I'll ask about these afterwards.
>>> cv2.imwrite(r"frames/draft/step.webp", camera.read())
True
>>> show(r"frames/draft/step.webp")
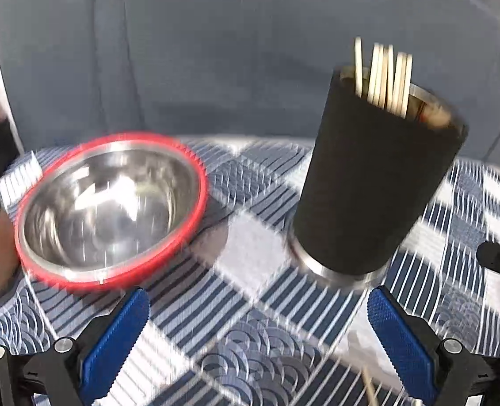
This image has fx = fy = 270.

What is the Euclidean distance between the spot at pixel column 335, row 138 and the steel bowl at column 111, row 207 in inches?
8.5in
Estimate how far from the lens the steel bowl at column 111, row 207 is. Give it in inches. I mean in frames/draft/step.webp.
9.8in
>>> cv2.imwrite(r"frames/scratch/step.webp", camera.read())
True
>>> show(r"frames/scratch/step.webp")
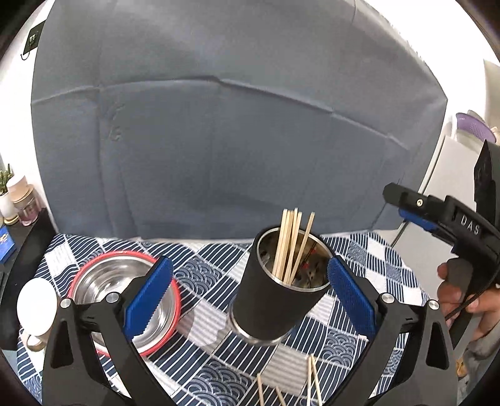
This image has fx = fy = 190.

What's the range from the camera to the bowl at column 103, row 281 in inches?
8.9in
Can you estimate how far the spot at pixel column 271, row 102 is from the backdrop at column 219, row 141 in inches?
4.1in
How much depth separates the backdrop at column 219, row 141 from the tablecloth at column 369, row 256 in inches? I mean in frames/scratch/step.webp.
7.2in
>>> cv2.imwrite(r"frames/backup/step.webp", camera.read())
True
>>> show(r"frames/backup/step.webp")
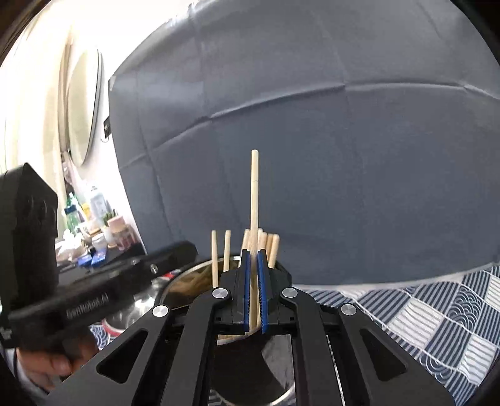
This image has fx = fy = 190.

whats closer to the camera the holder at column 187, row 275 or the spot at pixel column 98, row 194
the holder at column 187, row 275
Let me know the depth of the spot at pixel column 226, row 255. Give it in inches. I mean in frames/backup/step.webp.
6.9in
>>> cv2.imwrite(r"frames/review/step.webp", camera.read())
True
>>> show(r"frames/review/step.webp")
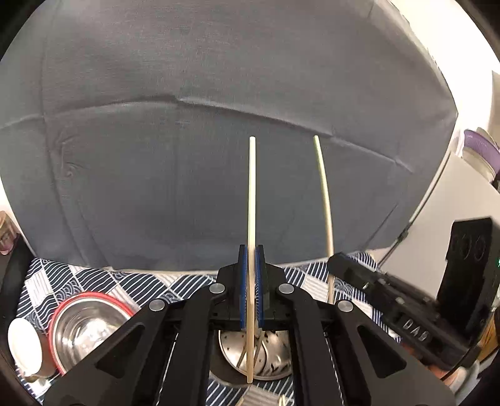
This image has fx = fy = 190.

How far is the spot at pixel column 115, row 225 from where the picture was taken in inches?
9.7in
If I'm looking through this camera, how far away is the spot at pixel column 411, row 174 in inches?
14.7in
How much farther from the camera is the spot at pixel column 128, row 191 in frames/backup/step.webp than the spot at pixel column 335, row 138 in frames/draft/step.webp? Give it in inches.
12.2in
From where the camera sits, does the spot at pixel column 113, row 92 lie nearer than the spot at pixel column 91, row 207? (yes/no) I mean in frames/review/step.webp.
yes
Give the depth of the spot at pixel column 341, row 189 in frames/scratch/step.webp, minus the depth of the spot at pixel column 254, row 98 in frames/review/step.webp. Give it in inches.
9.1in
